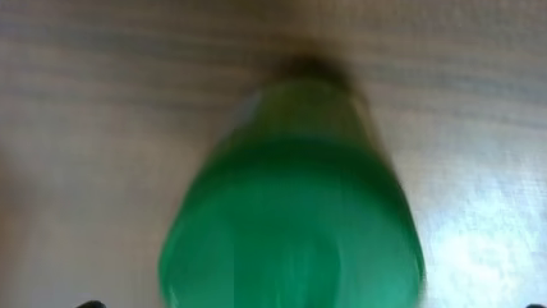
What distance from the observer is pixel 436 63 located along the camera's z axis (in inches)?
6.04

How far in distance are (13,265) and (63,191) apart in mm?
57

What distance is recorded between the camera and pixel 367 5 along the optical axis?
0.148 m

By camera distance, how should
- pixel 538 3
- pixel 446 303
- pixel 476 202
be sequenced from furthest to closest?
pixel 446 303 > pixel 476 202 > pixel 538 3

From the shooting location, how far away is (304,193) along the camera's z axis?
0.087 metres

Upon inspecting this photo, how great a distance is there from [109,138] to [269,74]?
73 mm

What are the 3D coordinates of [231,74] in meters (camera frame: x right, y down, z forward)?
(-0.015, -0.030, 0.163)

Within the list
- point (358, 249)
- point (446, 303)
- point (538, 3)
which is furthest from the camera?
point (446, 303)

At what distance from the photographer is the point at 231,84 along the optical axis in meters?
0.165

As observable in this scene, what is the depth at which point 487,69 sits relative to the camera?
0.152 metres

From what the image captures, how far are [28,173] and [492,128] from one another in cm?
19.9

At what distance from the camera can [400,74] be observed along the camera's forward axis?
0.157m

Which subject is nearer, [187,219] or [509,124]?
[187,219]

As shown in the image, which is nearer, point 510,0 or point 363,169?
point 363,169

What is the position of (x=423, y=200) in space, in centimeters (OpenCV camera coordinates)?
(6.7, 2.0, 17.8)

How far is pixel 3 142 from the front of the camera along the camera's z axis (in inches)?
7.29

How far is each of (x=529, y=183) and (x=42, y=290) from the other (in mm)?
242

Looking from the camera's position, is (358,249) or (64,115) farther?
(64,115)

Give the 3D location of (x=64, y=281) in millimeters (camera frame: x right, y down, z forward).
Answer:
(-105, 65, 216)

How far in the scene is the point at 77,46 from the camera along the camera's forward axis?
0.165 m

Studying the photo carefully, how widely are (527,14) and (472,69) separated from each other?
2.6 centimetres

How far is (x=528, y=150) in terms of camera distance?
0.164m
